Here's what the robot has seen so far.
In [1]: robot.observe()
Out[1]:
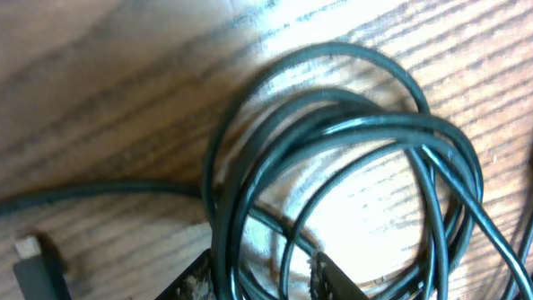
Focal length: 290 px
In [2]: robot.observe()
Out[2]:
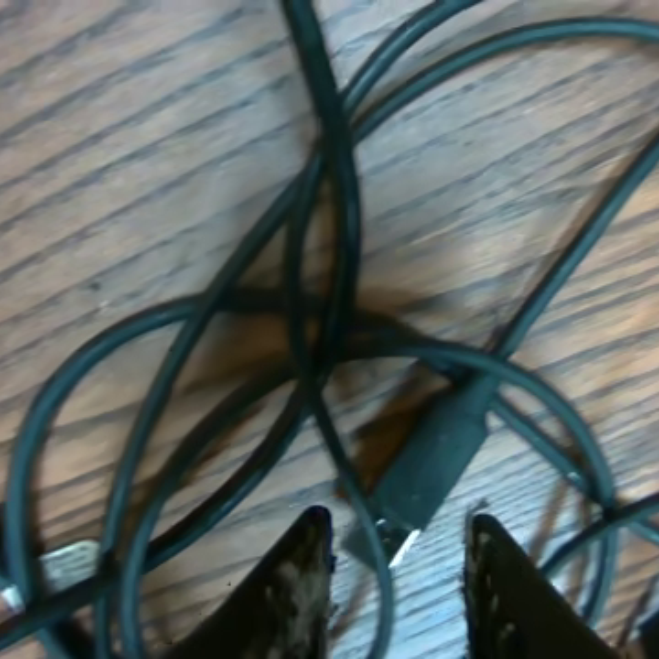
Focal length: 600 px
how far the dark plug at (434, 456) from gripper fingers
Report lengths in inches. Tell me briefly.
Around 1.1 in to the dark plug at (434, 456).

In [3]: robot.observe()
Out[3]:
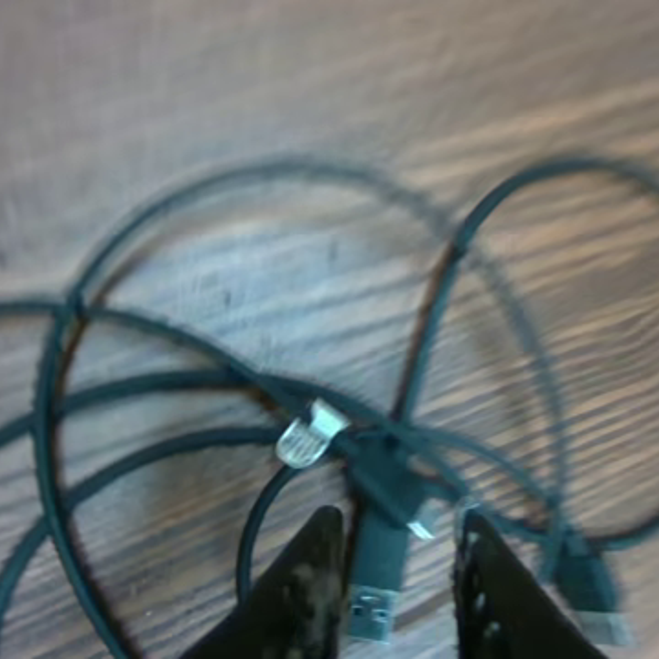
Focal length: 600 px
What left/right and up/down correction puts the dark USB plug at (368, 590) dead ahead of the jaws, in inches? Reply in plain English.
0.3 in left and 1.8 in down to line up with the dark USB plug at (368, 590).

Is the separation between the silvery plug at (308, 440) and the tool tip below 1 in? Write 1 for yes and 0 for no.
0

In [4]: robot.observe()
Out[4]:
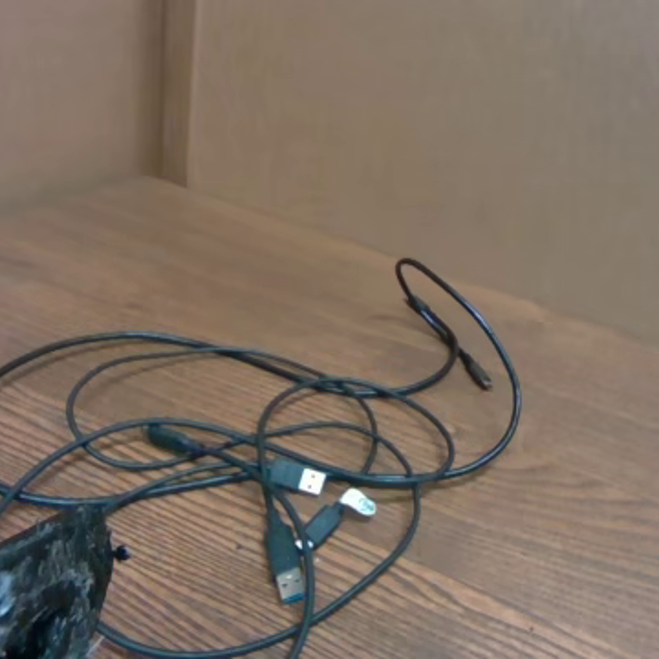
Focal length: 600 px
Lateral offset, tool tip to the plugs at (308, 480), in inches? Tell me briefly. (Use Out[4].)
Roughly 2.2 in left for the plugs at (308, 480).

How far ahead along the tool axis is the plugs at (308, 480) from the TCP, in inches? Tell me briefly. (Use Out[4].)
Estimated 7.5 in.

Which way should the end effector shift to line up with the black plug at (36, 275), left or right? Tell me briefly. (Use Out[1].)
Hmm, left.

